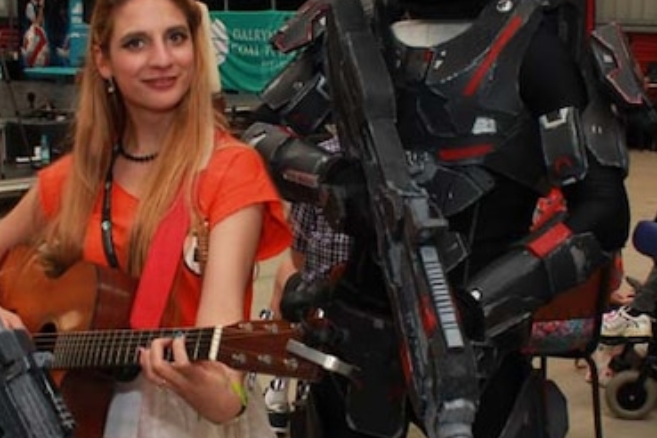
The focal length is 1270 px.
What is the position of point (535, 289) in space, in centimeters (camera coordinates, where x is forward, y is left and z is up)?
(231, -37, -13)

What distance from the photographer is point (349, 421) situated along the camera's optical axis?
252cm

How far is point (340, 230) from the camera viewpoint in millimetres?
2539

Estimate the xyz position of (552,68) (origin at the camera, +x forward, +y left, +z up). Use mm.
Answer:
(2430, -421, 282)

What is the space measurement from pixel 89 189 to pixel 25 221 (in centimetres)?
22

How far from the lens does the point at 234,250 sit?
7.65 feet

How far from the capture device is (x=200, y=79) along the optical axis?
96.6 inches

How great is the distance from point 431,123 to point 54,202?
766mm

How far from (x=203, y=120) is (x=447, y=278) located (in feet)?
1.83

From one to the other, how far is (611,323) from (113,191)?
10.7ft

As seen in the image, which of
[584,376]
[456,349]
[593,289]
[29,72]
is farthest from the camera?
[29,72]

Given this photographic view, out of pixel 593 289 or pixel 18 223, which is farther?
pixel 593 289

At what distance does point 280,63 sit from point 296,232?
9.57 metres

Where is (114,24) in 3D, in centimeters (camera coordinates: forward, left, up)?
(243, 41, 37)

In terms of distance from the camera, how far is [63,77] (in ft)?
57.8

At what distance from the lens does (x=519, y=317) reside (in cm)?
233

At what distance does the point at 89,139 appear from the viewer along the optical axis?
8.14ft

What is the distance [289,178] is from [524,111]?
1.60 ft

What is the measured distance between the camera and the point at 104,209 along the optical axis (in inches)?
95.6

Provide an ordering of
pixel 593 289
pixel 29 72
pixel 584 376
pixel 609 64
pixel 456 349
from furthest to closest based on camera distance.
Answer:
pixel 29 72 → pixel 584 376 → pixel 593 289 → pixel 609 64 → pixel 456 349

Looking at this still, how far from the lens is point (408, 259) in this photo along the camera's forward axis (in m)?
2.21

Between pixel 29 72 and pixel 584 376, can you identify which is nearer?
pixel 584 376
